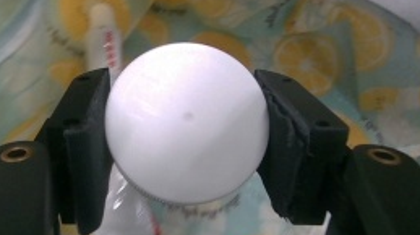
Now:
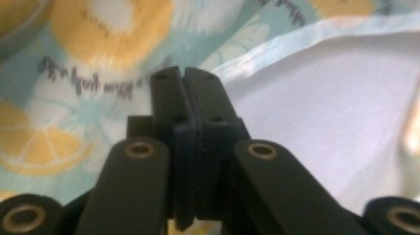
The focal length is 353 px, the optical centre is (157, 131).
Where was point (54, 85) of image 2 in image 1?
[173, 213]
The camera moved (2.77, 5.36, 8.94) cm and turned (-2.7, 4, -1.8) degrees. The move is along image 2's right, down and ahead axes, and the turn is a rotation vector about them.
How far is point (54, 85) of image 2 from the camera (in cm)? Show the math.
Same point in image 1: (173, 213)
Lens distortion: small
Without the rotation = (173, 213) rotated by (2.7, -4, 1.8) degrees = (146, 196)
Shift in y = 196 - 85 = 111 px
Pixels from centre = 196 - 131 = 65 px
Depth = (focal length * move down - pixels from centre * move ahead) / shift = (353 * 5.36 - 65 * 8.94) / 111 = (1892.08 - 581.1) / 111 = 1310.98 / 111 = 11.8 cm
